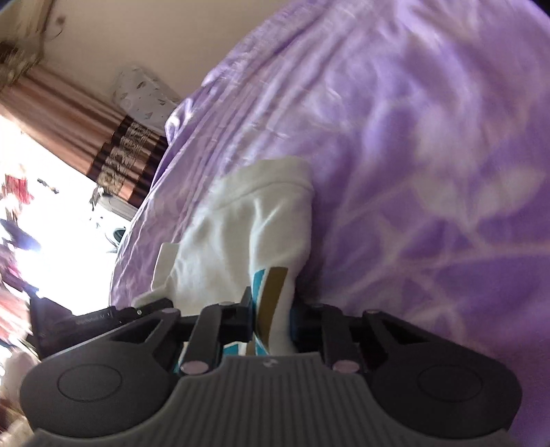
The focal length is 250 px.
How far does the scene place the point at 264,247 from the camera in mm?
123

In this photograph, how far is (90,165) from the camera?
123.5cm

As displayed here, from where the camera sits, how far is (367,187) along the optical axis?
5.30 inches

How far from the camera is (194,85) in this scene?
1.591 metres

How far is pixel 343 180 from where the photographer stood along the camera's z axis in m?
0.150

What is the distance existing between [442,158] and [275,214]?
0.291ft

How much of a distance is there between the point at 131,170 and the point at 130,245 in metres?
1.220

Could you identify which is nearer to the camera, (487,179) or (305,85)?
(487,179)

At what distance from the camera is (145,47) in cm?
129.8

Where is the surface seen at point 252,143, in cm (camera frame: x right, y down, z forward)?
(-2.3, -8.3, 26.0)

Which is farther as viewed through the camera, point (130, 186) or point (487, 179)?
point (130, 186)

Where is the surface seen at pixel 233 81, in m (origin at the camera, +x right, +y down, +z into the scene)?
(-0.081, -0.278, 0.448)

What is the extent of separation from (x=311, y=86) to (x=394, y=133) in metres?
0.133

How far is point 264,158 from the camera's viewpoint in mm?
227

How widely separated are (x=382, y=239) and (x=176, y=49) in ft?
6.061

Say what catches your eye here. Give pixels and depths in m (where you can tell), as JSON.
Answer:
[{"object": "bright window", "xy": [51, 224]}, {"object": "striped brown curtain", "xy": [85, 138], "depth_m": 1.231}, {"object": "bedspread", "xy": [430, 172], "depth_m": 0.106}, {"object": "patterned pillow", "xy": [144, 93], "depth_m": 1.488}]

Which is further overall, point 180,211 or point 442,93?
point 180,211

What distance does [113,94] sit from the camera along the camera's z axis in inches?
57.87
